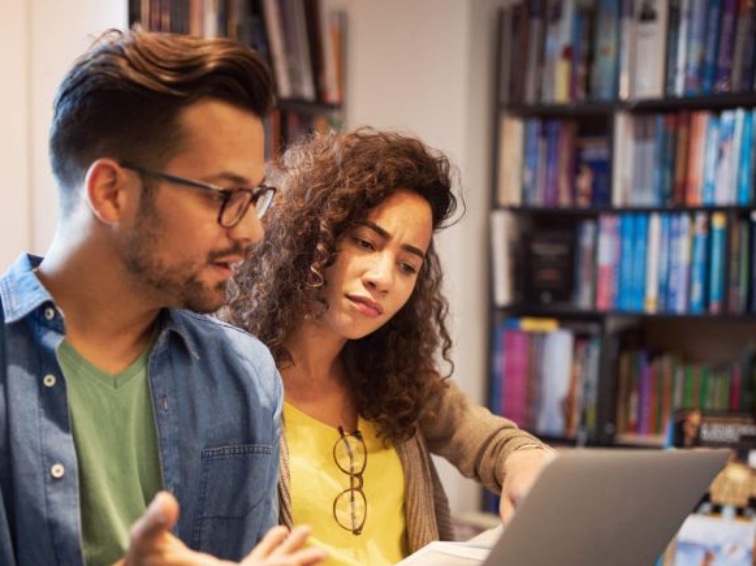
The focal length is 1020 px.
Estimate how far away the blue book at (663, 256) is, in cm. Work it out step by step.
Edge pixels: (666, 213), (662, 312)
Real size ≈ 30.6 cm
Size in pixels = √((666 - 662)² + (312 - 213)²) = 99 px
Depth = focal length · real size / size in pixels = 1020 · 30.6 / 99 = 315.3 cm
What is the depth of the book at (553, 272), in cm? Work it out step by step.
Edge pixels: (551, 230), (549, 305)
Real size ≈ 24.5 cm
Size in pixels = √((551 - 549)² + (305 - 230)²) = 75 px
Depth = focal length · real size / size in pixels = 1020 · 24.5 / 75 = 333.2 cm
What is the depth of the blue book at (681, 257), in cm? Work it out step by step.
Edge pixels: (686, 212), (681, 314)
Real size ≈ 31.1 cm
Size in pixels = √((686 - 681)² + (314 - 212)²) = 102 px
Depth = focal length · real size / size in pixels = 1020 · 31.1 / 102 = 311.0 cm
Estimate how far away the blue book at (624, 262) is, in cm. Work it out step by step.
Edge pixels: (627, 213), (622, 311)
Real size ≈ 30.8 cm
Size in pixels = √((627 - 622)² + (311 - 213)²) = 98 px
Depth = focal length · real size / size in pixels = 1020 · 30.8 / 98 = 320.6 cm
